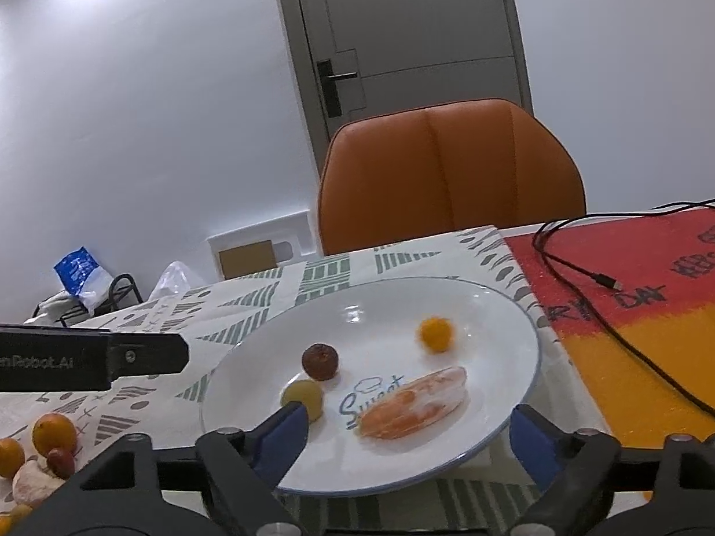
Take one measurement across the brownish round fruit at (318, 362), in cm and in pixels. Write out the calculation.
Actual size ≈ 2.5 cm
Edge pixels: (301, 362), (338, 362)
Apparent size = 338 - 301 = 37 px
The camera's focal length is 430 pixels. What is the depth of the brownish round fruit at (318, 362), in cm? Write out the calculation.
Depth = focal length × actual size / apparent size = 430 × 2.5 / 37 = 29.1 cm
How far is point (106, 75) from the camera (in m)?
1.319
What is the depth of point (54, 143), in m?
1.402
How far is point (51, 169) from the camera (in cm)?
145.2
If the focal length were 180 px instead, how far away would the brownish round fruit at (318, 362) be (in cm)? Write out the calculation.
Depth = focal length × actual size / apparent size = 180 × 2.5 / 37 = 12.2 cm
